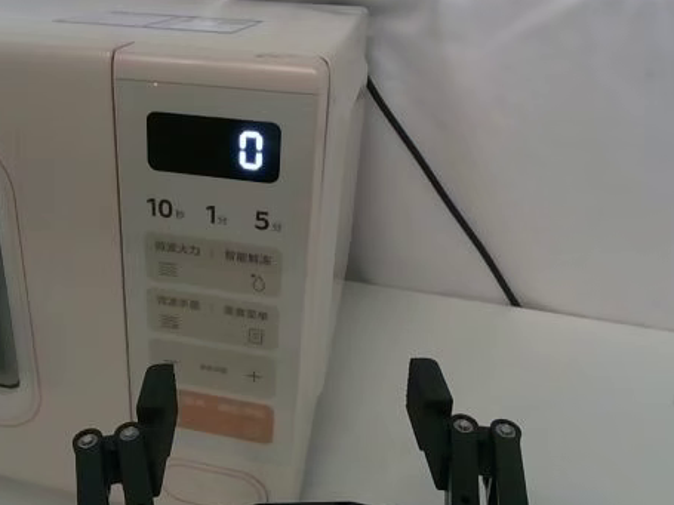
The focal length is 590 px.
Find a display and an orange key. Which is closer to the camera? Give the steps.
Display: at (214, 145), depth ≈ 22.0 cm
Orange key: at (222, 422), depth ≈ 26.7 cm
Compare the depths: 22.0 < 26.7
Answer: display
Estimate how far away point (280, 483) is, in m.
0.27
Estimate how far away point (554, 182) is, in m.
0.48
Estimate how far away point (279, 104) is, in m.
0.21
